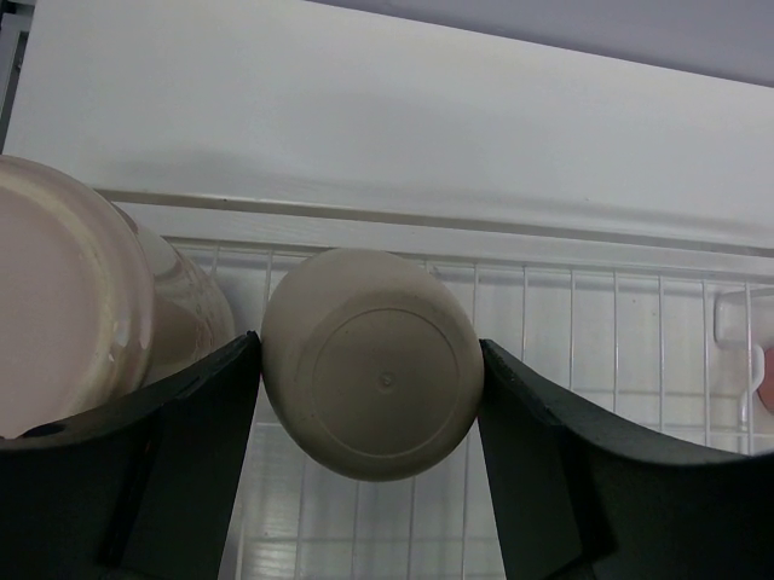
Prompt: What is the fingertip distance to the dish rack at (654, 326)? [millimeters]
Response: 239 millimetres.

